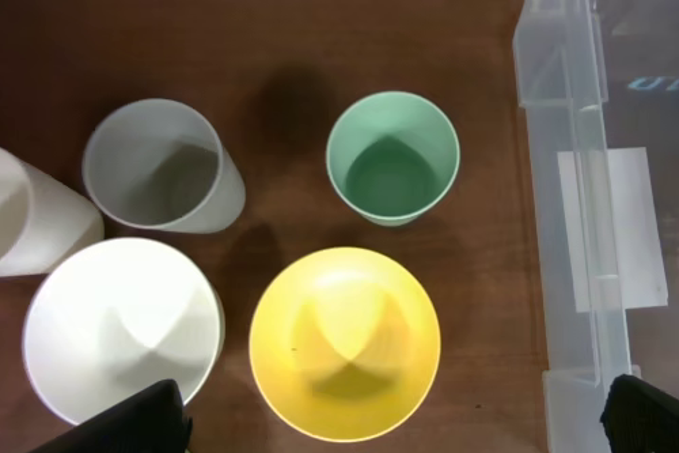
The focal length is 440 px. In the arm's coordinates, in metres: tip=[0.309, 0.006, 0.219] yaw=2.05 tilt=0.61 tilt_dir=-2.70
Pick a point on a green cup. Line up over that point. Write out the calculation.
Green cup: at (394, 143)
Going straight down, the gripper lands at: (389, 341)
Offset right in the image ~ 0.002 m
Offset up in the image ~ 0.143 m
Image right, in the arm's axes = (cos(yaw), sin(yaw)) = (cos(2.05), sin(2.05)) = (-0.461, 0.887)
Image up, in the arm's axes = (-sin(yaw), cos(yaw)) = (-0.887, -0.461)
Move = offset right * image right + offset up * image up = 0.002 * (-0.461, 0.887) + 0.143 * (-0.887, -0.461) = (-0.128, -0.064) m
Target = tip + move = (0.309, 0.006) + (-0.128, -0.064) = (0.181, -0.058) m
Distance to move = sqrt((-0.128)**2 + (-0.064)**2) = 0.143 m
Lined up to begin with (within 0.02 m)? 0.143 >= 0.02, so no
